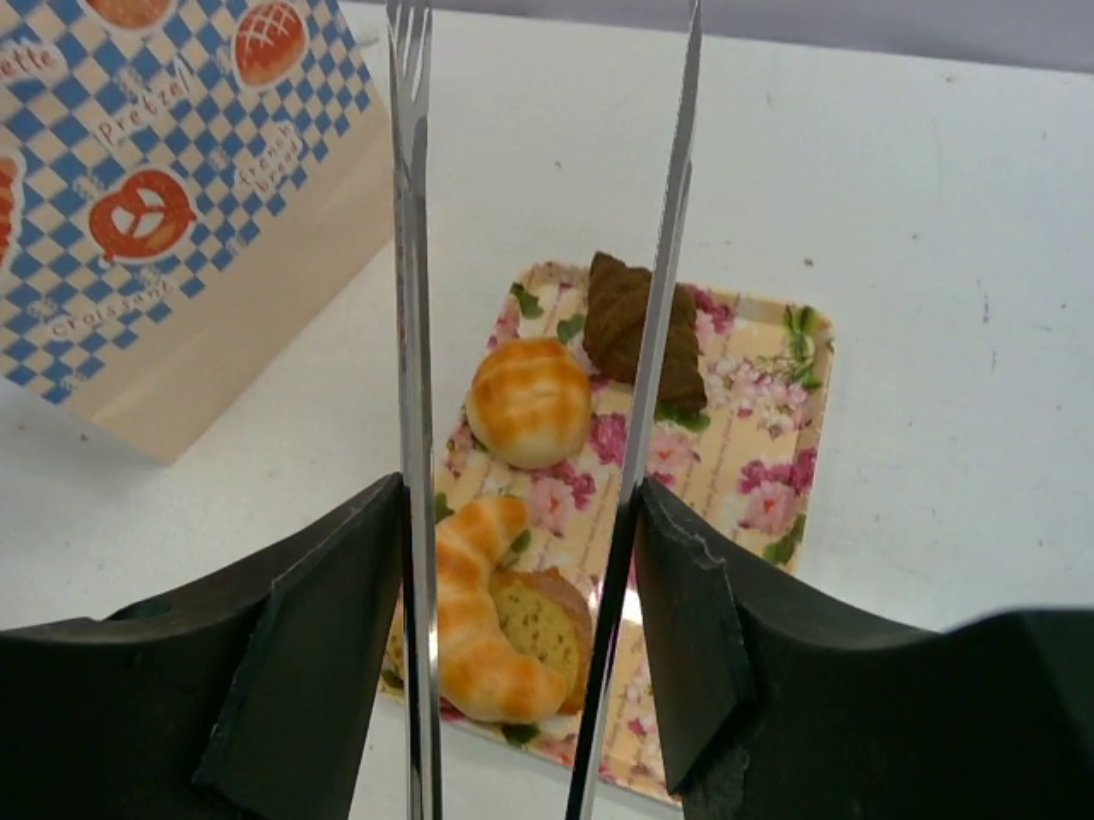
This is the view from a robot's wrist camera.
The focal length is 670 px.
The distance from the camera to the bag comes out to 34 cm.
For the croissant-like roll at pixel (496, 684) versus the flowered tray, closer to the camera is the croissant-like roll.
To fit around the round bun at pixel (530, 400), the fingers should spread 7 cm.
